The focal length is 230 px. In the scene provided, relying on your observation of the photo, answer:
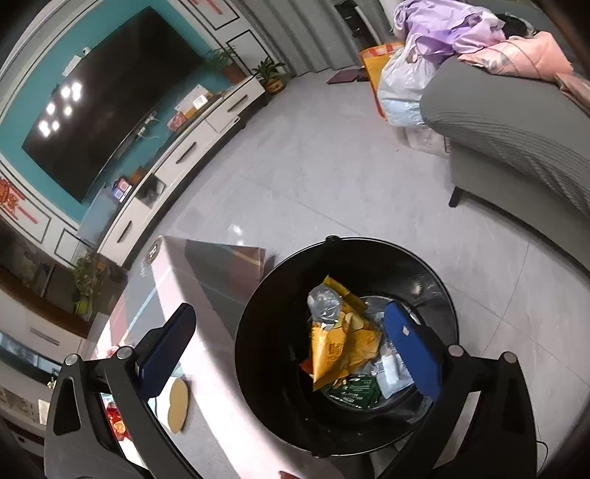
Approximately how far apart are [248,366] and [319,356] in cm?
8.1

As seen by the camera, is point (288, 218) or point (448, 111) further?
point (288, 218)

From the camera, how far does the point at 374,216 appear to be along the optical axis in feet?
2.37

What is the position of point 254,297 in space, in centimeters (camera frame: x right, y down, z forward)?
(-4.3, 6.6, 25.2)

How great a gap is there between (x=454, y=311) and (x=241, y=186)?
1252 millimetres

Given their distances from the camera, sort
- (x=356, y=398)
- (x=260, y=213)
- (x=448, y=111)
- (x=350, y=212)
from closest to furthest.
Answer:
(x=356, y=398) → (x=448, y=111) → (x=350, y=212) → (x=260, y=213)

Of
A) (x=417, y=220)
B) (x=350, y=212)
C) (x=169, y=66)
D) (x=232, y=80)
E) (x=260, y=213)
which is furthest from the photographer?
(x=232, y=80)

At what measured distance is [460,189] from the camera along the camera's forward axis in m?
0.53

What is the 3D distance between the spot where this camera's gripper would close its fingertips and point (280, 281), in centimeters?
13.5

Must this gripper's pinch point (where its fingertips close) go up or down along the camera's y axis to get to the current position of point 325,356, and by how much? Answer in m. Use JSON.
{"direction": "down", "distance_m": 0.095}

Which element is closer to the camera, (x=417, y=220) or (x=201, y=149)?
(x=417, y=220)

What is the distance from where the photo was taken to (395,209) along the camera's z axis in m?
0.69

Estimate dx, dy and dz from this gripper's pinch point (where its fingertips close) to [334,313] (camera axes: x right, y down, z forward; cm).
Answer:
(4.6, 4.7, 11.3)

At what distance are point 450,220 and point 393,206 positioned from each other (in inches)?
8.04

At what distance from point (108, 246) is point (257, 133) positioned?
1540mm

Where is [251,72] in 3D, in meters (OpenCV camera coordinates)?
(-0.399, -1.614, 1.742)

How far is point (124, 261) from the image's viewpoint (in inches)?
62.16

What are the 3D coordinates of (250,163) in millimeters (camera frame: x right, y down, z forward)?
(-260, -473, 1355)

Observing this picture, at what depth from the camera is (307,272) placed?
0.27 metres

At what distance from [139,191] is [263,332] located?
1.79 metres

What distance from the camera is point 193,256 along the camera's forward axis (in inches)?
22.10

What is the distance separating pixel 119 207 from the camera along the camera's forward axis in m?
1.44

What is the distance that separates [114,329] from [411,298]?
2.214 ft

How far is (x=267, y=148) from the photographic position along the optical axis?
1355 millimetres

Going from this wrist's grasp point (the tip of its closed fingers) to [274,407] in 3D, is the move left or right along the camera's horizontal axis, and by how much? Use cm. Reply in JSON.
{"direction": "left", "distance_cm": 2.2}

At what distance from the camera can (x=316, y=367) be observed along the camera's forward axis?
0.23m
